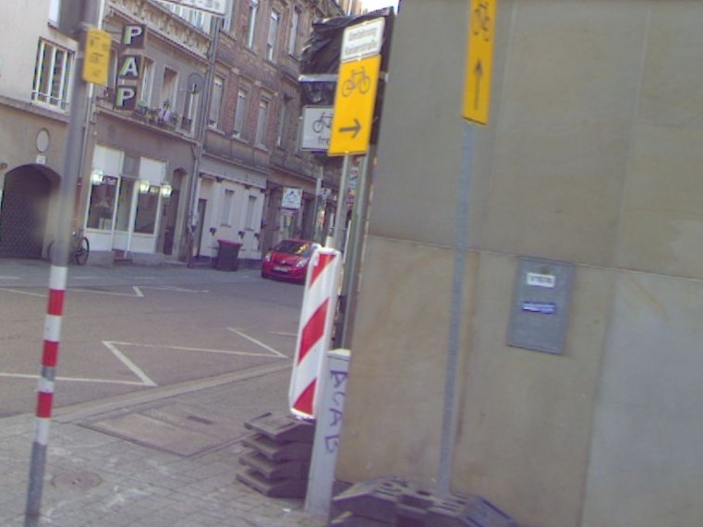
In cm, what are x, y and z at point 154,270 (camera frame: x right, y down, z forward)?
(-573, 22, 2616)

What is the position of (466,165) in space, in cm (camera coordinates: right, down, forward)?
(57, -49, 488)

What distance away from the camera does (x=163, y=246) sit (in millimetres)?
28843

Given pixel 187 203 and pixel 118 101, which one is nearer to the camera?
pixel 118 101

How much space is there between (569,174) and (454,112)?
25.2 inches

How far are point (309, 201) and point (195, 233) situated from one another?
13851 mm

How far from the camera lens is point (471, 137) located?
445 cm

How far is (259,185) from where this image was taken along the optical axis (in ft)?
119

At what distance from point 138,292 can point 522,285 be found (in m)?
15.7

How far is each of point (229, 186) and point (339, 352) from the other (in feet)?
93.7

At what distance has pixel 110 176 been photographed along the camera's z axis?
81.8 feet

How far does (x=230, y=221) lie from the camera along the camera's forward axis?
3426cm

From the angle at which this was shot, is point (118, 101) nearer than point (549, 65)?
No

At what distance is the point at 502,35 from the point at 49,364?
18.6 ft

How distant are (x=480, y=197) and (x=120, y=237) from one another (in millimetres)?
23146

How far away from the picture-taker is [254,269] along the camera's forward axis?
35892 millimetres

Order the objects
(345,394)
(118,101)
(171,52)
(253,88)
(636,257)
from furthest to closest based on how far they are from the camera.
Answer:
1. (253,88)
2. (171,52)
3. (118,101)
4. (345,394)
5. (636,257)

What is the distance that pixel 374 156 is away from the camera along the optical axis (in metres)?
6.01

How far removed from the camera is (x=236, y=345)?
12808mm

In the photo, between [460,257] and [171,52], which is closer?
[460,257]

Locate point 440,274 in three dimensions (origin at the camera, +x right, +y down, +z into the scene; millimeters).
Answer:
(436, 50, 4898)

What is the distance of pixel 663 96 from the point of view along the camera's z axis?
463 centimetres

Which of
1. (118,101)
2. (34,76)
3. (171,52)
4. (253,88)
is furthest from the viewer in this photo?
(253,88)
